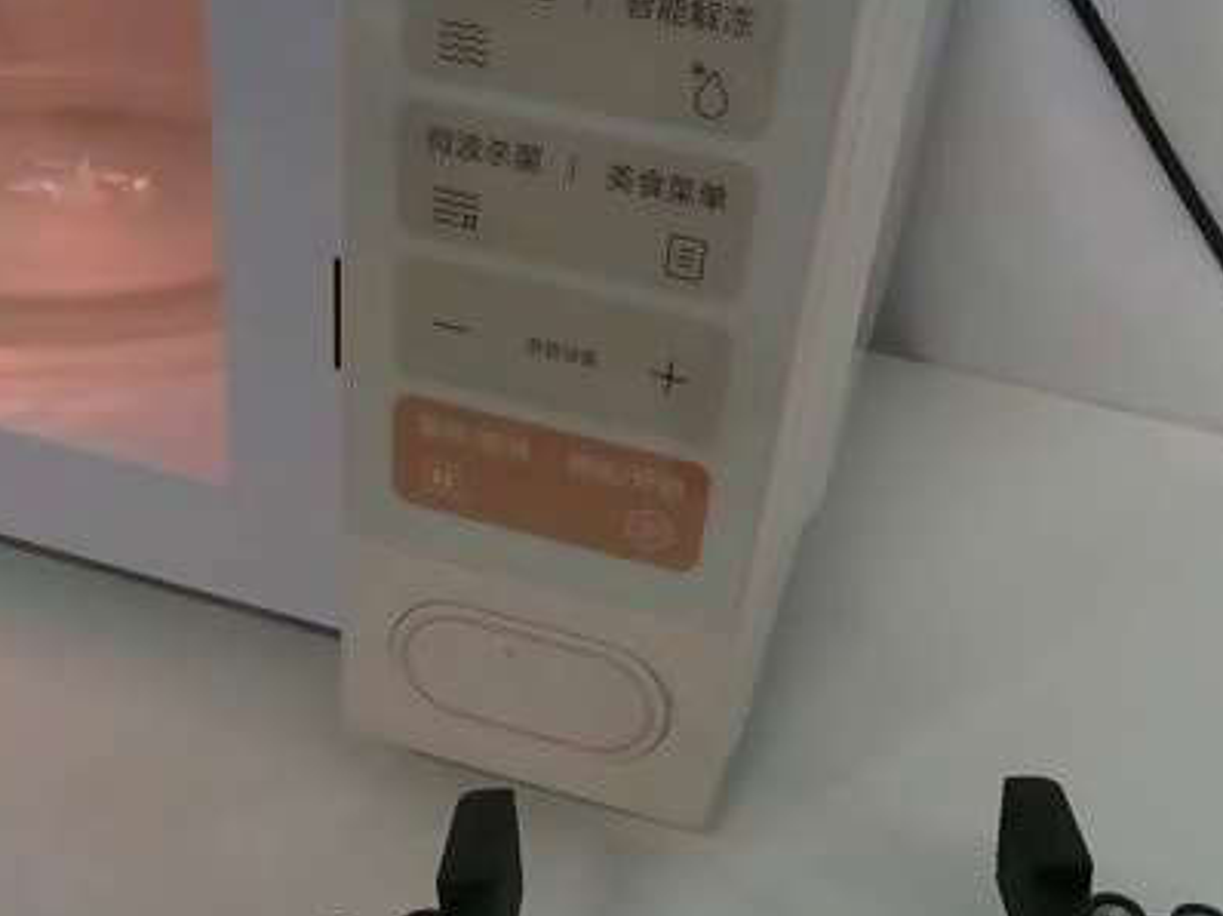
the pill-shaped button real-world length (millimetres):
57
depth of the pill-shaped button (millimetres):
243
